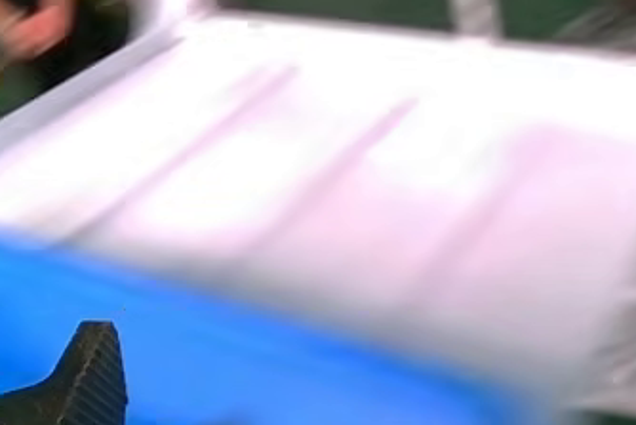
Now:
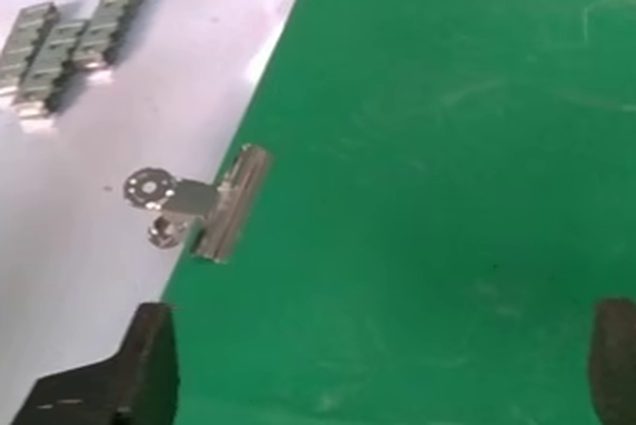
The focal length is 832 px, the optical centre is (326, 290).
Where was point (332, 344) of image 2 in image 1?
out of view
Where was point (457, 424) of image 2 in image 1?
out of view
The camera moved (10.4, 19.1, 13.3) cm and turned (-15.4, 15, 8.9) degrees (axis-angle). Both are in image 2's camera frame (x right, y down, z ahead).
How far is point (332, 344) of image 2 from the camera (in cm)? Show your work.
Same point in image 1: out of view, so can't triangulate
Depth by eye ~ 34.4 cm
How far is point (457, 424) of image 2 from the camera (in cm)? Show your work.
Same point in image 1: out of view, so can't triangulate
Depth by eye ~ 31.3 cm
